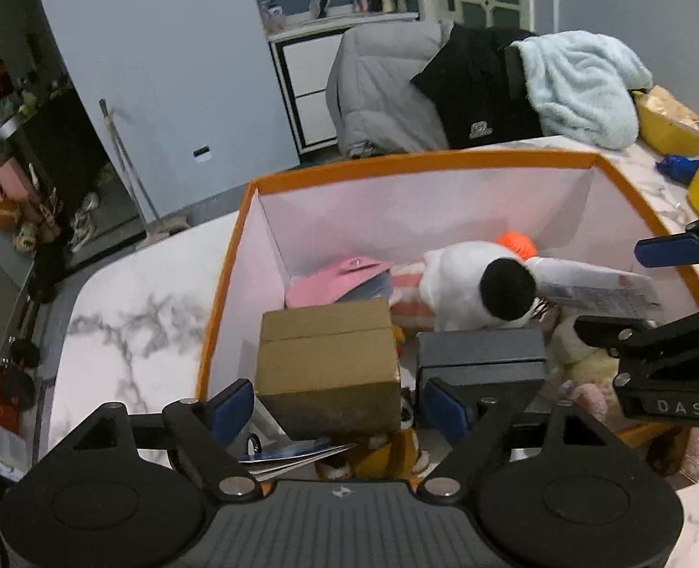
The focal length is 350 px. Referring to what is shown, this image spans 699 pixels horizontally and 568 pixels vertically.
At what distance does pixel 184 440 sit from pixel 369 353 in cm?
8.2

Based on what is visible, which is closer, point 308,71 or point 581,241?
point 581,241

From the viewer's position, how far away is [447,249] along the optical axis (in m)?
0.230

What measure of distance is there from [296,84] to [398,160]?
5.250 feet

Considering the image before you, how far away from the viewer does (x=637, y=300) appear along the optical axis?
147mm

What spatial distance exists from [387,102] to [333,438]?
76.7 cm

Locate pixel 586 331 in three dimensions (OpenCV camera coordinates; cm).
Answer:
(12.9, 2.4, 15.7)

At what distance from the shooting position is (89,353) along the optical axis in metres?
0.315

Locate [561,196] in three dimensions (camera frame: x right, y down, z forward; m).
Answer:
(0.188, -0.079, 0.263)

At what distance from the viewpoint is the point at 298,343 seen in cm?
14.4

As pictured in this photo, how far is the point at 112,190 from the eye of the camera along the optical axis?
2.370m

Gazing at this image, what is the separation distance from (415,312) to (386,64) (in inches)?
27.31

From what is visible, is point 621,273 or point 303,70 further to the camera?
point 303,70

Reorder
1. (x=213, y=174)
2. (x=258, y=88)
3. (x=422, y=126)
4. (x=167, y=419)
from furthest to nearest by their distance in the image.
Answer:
1. (x=213, y=174)
2. (x=258, y=88)
3. (x=422, y=126)
4. (x=167, y=419)

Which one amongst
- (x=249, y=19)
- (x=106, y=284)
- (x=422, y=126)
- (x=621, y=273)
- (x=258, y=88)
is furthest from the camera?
(x=258, y=88)

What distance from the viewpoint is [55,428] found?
0.253m

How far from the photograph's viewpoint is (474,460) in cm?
6.6

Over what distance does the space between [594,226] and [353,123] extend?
644 millimetres

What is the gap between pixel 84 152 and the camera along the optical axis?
2.307 meters

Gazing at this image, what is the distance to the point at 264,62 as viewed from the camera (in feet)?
4.474

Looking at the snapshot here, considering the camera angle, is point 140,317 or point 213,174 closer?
point 140,317

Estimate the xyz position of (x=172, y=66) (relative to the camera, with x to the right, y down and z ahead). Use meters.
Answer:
(-0.781, -0.992, 1.204)

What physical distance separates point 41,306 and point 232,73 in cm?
177.1
